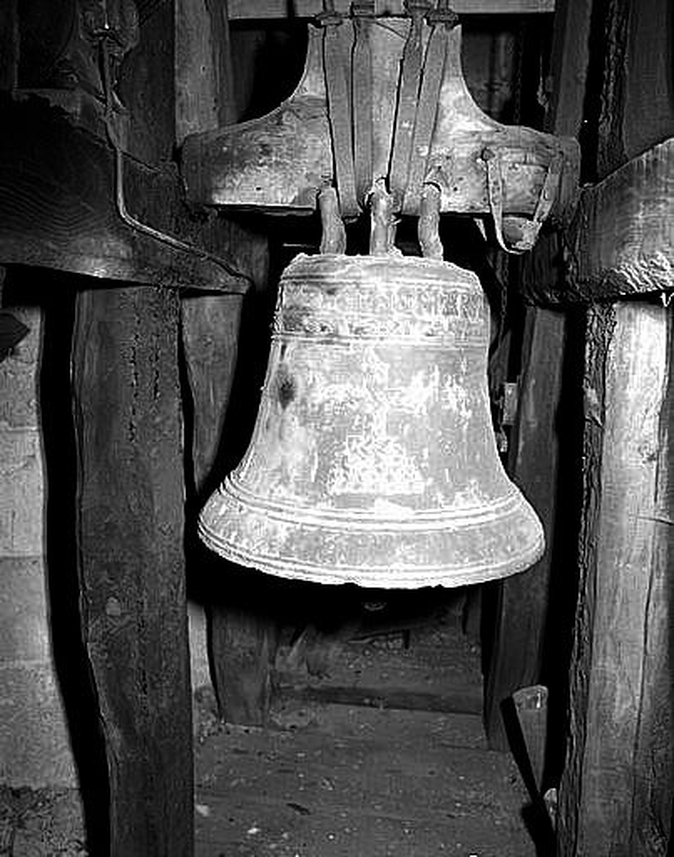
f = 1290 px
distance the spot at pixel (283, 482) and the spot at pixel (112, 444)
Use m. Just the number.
0.88
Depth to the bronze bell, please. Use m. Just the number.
2.64
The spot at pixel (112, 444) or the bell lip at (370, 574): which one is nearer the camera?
bell lip at (370, 574)
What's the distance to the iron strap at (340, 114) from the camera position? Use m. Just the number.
2.79
